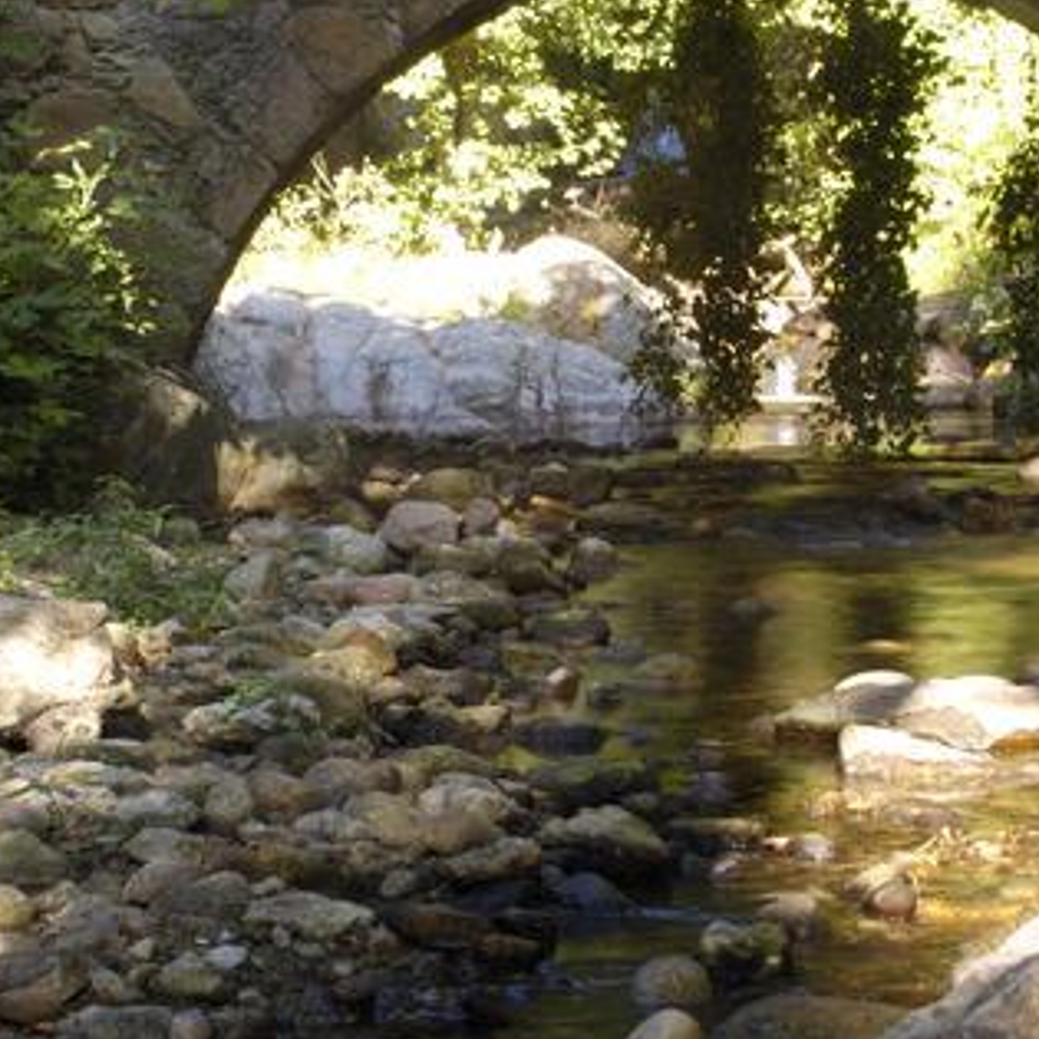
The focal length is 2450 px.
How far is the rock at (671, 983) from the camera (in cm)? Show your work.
Opposite edges: (631, 984), (712, 985)
Physical size ≈ 12.3 cm
Apparent size = √((712 - 631)² + (985 - 984)²) = 81 px
Distance = focal length · physical size / apparent size = 2450 · 12.3 / 81 = 372.0 cm
